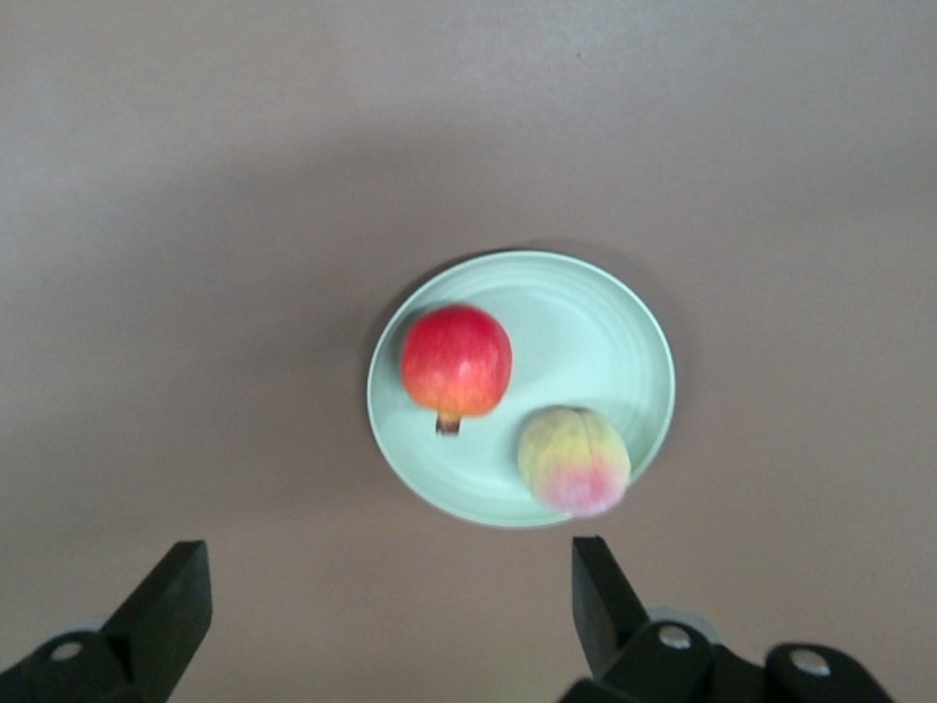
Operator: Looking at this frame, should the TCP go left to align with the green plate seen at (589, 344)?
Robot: No.
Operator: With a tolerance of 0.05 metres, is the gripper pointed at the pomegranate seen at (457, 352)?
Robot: Yes.
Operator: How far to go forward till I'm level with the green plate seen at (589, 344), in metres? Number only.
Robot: 0.293
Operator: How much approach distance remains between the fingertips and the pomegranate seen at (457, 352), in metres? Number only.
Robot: 0.224
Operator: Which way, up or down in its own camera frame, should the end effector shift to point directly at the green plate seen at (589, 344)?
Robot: up
